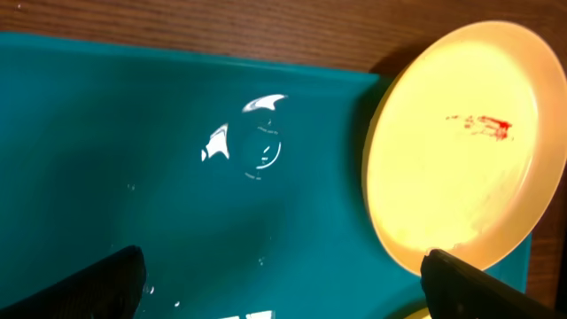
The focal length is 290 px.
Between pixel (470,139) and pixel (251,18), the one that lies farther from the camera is pixel (470,139).
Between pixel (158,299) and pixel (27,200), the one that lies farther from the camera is pixel (158,299).
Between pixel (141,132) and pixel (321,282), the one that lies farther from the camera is pixel (321,282).
